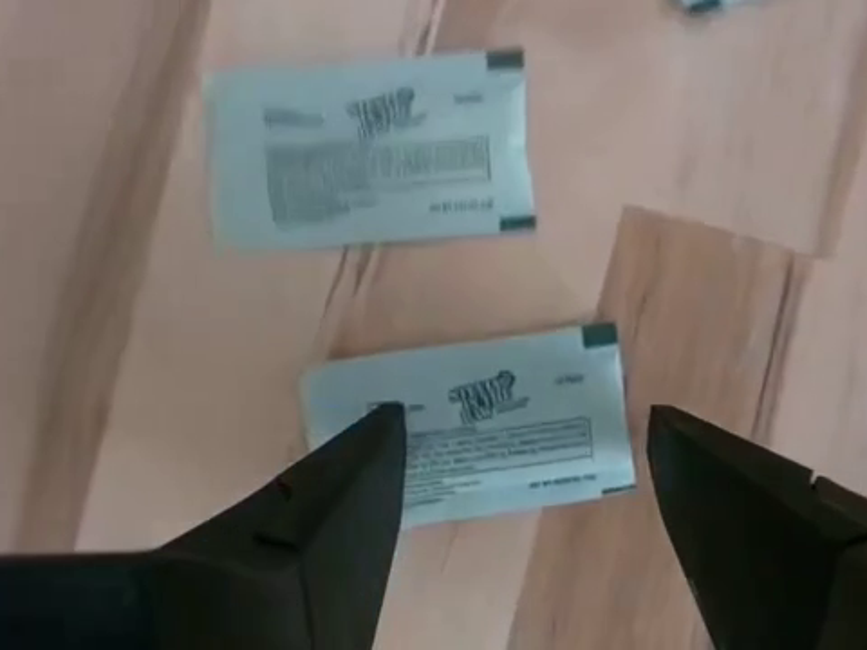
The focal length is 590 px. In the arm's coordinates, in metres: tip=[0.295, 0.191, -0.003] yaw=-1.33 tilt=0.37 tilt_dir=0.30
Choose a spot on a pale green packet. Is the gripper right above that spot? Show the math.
Pale green packet: at (468, 425)
Spot straight below the gripper: (538, 425)
Offset right in the image ≈ -0.012 m
Offset up in the image ≈ 0.001 m
Image right, in the arm's axes = (cos(yaw), sin(yaw)) = (cos(-1.33), sin(-1.33)) = (0.238, -0.971)
Image up, in the arm's axes = (-sin(yaw), cos(yaw)) = (0.971, 0.238)
Move = offset right × image right + offset up × image up = -0.012 × (0.238, -0.971) + 0.001 × (0.971, 0.238) = (-0.002, 0.012) m
New position = tip + move = (0.295, 0.191) + (-0.002, 0.012) = (0.293, 0.203) m
Distance to move = √((-0.002)² + 0.012²) = 0.012 m
Lined up (within 0.02 m)? 0.012 < 0.02, so yes
